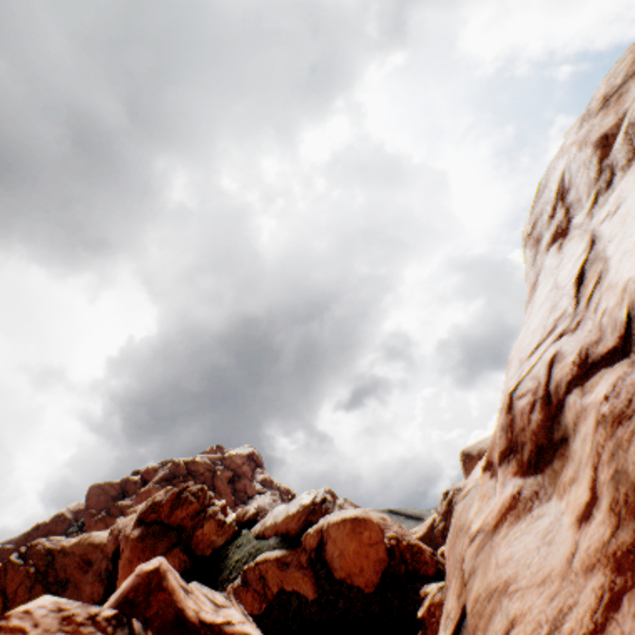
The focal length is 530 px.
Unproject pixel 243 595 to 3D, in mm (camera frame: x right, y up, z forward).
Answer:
(-6013, -20934, 42730)

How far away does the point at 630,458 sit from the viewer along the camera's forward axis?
19.3ft

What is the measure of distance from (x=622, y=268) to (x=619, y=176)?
430 cm

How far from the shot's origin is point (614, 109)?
39.4ft

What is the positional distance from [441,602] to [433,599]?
2.85 feet

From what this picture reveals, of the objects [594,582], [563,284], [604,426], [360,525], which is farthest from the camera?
[360,525]

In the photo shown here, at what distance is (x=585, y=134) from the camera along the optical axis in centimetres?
1302

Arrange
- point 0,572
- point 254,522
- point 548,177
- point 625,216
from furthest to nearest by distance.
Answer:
point 0,572 > point 254,522 > point 548,177 > point 625,216

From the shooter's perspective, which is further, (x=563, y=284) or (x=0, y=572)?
(x=0, y=572)

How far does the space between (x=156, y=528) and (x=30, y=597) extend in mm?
19424

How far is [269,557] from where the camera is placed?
4382cm

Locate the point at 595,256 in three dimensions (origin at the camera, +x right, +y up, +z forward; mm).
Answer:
(4511, 1076, 9261)

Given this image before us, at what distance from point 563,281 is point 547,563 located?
5.54 m

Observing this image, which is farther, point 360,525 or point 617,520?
point 360,525

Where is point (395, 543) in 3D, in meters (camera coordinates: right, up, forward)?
(5.31, -16.19, 41.59)

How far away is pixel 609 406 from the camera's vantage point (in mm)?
6576

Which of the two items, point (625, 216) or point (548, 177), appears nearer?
point (625, 216)

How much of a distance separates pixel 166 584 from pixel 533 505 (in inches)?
679

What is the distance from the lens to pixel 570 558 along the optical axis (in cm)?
637

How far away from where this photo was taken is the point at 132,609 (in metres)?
19.9

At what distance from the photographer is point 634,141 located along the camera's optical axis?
10.3m

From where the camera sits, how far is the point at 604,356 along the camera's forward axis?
7359mm

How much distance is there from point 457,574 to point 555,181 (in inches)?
380
